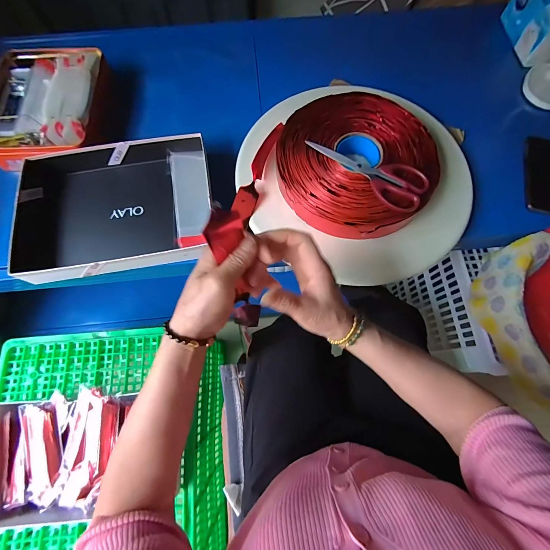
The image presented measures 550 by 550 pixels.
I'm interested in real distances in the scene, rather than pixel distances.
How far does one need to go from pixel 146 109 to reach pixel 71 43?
0.32 m

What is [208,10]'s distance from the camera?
1066 mm

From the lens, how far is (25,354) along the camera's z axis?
0.67 m

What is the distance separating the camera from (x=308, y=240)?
0.944ft

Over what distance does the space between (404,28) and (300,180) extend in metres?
0.88

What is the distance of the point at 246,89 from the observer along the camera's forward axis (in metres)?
0.61

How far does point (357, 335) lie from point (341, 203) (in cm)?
22.5

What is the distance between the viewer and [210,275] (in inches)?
10.10

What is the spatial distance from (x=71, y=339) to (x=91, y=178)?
0.40 metres

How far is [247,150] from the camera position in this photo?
0.52 meters

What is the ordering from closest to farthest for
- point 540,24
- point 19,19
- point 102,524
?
point 102,524 → point 540,24 → point 19,19

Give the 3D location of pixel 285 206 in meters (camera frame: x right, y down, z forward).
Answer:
(0.018, -0.117, 0.485)

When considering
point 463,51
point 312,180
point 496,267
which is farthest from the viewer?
point 463,51

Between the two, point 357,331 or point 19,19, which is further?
point 19,19

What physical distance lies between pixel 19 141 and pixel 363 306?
0.70 metres

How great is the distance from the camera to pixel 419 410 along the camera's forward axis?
331 mm

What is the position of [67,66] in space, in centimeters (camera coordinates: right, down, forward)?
(-39.4, -39.5, 53.8)

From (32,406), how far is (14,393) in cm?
16.8

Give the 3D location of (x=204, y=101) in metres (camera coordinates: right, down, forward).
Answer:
(-0.151, -0.370, 0.602)

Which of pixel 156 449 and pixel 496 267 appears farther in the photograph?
pixel 496 267

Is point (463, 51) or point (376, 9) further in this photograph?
point (376, 9)

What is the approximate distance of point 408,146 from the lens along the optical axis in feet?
1.56

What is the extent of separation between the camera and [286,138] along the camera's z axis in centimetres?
48.1
